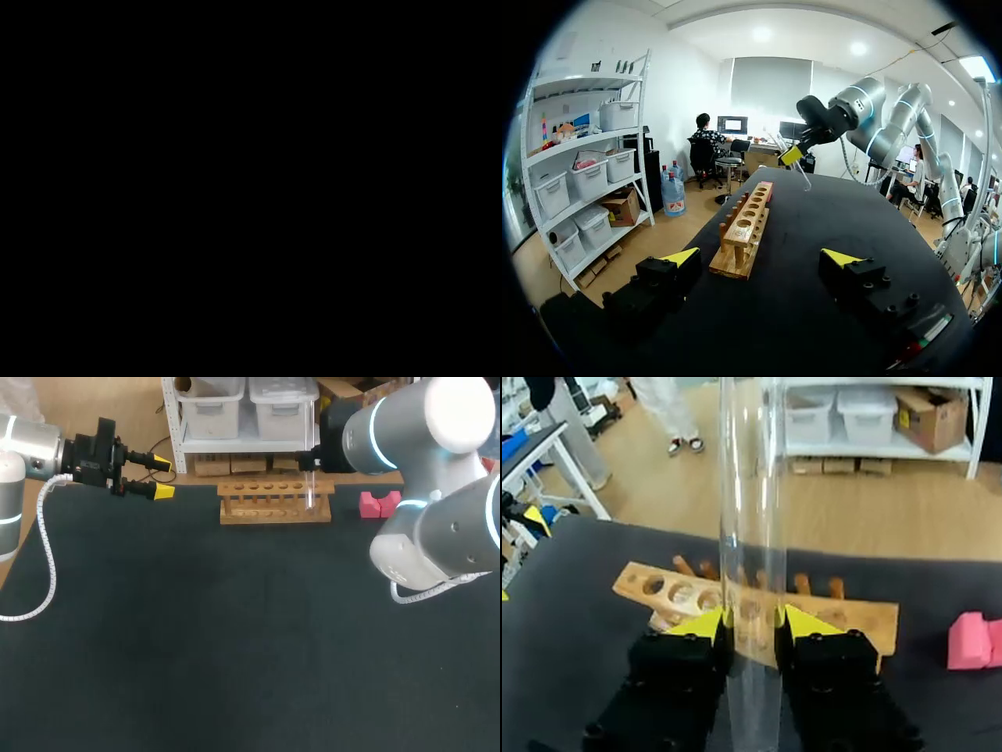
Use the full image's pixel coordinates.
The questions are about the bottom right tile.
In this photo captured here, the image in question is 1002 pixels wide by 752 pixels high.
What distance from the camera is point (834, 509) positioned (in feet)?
4.46

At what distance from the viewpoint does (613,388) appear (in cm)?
304.6

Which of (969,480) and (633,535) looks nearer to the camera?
(633,535)

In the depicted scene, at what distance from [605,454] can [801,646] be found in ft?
10.36

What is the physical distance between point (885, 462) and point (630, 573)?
1504 millimetres

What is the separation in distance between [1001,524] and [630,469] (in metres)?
2.66

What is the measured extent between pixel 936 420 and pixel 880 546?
65.2 cm

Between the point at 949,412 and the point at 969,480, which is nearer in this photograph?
the point at 949,412

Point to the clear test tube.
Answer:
(754, 529)

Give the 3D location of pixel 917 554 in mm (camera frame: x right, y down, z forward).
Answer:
(712, -14, 1087)

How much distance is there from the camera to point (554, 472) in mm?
2805

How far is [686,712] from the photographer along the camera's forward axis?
0.235 ft

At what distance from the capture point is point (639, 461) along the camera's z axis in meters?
2.25

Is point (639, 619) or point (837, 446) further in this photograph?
point (837, 446)

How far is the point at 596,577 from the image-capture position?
0.39 metres

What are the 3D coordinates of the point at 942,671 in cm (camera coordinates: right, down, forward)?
(16.8, 10.9, 20.6)

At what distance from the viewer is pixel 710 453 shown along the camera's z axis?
6.583 feet

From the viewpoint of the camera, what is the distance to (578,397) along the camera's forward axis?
2.90 meters
